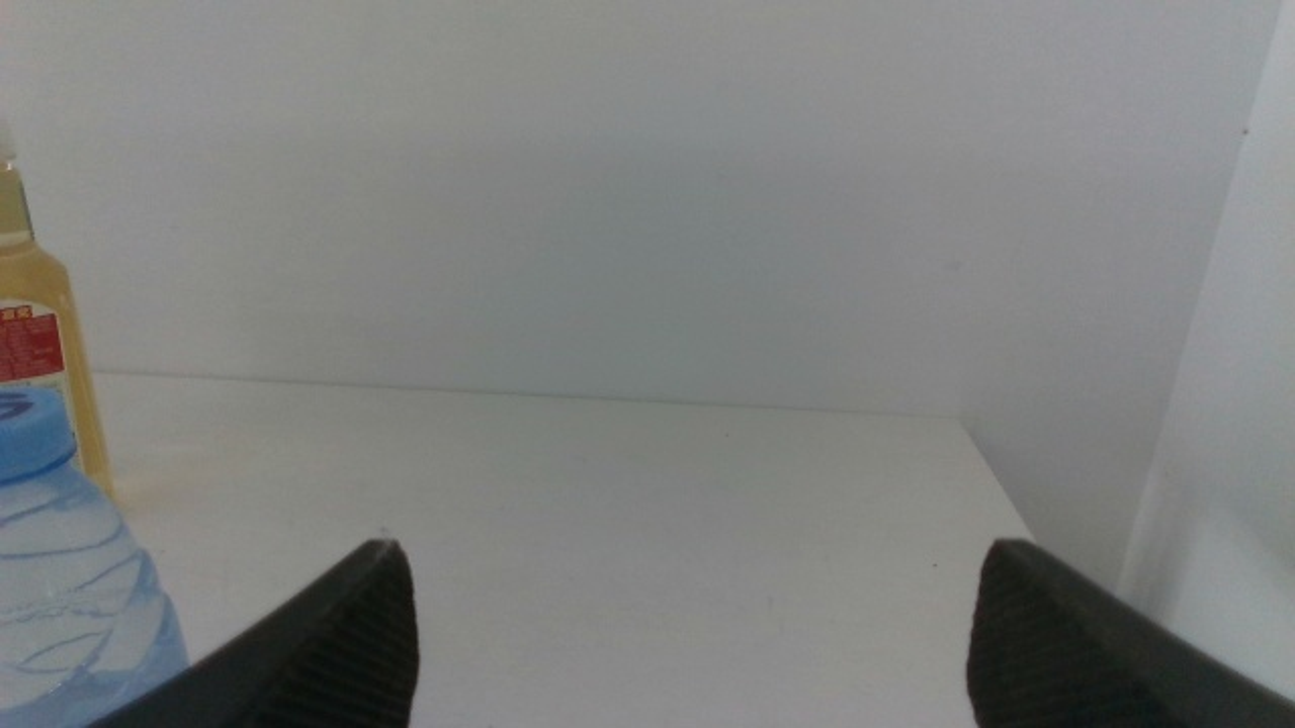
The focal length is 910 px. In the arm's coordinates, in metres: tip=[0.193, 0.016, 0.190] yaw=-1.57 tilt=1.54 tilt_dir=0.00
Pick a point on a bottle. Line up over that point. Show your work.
Bottle: at (92, 640)
Going straight down, the gripper lands: below the image
Error right in the image ≈ -0.142 m
Error up in the image ≈ 0.092 m
Image right, in the arm's axes = (cos(yaw), sin(yaw)) = (cos(-1.57), sin(-1.57)) = (0.001, -1.000)
Image up, in the arm's axes = (-sin(yaw), cos(yaw)) = (1.000, 0.001)
Move = error right × image right + error up × image up = -0.142 × (0.001, -1.000) + 0.092 × (1.000, 0.001) = (0.092, 0.142) m
Goal = tip + move = (0.193, 0.016) + (0.092, 0.142) = (0.285, 0.158) m
Length of the move = √(0.092² + 0.142²) = 0.169 m
Lined up to begin with (within 0.02 m)? 0.169 ≥ 0.02, so no
